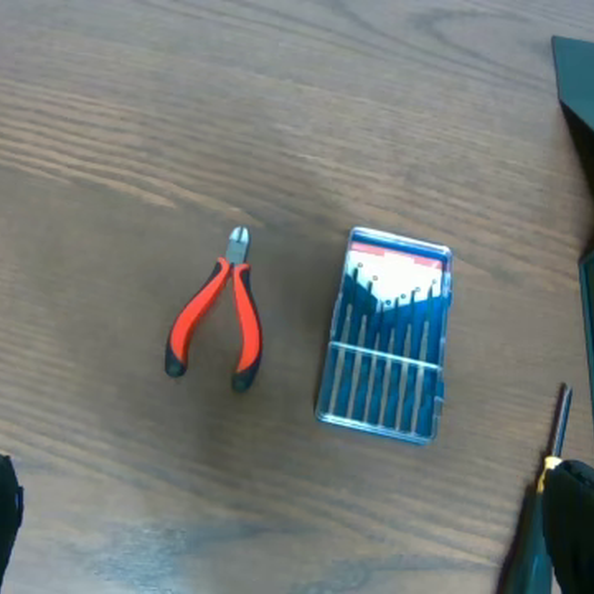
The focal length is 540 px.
If a tool must reach the pliers seen at x=233, y=261 from the side facing the black-handled screwdriver seen at x=527, y=568, is that left or right, from the camera's view?
Right.

If you tore the picture into two strips with a vertical tear separating the black-handled screwdriver seen at x=527, y=568 from the pliers seen at x=233, y=261, which strip would the black-handled screwdriver seen at x=527, y=568 be on, the right or left strip?
Right.

